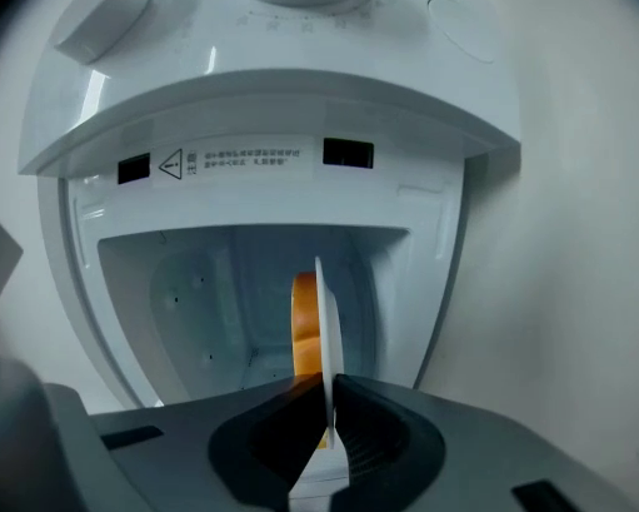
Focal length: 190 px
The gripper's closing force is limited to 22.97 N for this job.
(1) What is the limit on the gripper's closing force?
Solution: The closing force is limited to 22.97 N.
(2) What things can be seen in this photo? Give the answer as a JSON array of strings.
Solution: ["white machine with an open compartment", "label with a warning triangle", "thin white object", "orange object", "gripper"]
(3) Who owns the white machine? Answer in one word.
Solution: Unknown
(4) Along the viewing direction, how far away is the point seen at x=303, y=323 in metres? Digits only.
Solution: 0.107
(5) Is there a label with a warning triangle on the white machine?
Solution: Yes, there is.
